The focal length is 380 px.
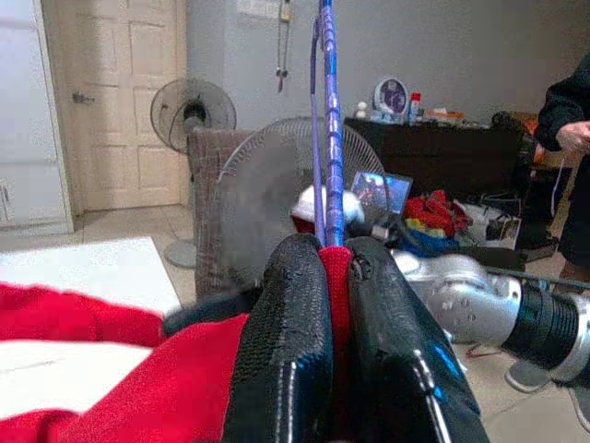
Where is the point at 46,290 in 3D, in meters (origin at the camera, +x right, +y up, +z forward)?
(-0.272, -0.070, 0.397)

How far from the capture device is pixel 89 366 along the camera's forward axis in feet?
1.094

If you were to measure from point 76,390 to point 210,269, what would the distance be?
0.678 m

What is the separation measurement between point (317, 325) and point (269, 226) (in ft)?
2.540

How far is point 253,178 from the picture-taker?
0.793 m

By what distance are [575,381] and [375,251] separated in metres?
0.305

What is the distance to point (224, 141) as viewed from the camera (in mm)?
1037

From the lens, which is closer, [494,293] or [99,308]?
[494,293]

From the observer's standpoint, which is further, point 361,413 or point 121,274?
point 121,274

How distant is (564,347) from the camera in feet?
0.912

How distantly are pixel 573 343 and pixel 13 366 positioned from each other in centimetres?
44.7

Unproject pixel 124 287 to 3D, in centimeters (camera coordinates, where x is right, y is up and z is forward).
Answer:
(-27.3, -9.8, 58.2)

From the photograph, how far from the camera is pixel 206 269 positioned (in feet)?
3.227

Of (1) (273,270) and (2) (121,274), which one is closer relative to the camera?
(1) (273,270)

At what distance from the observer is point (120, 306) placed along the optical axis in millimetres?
432

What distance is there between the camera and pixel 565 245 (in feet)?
3.642

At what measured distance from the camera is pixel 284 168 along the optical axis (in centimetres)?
81.1
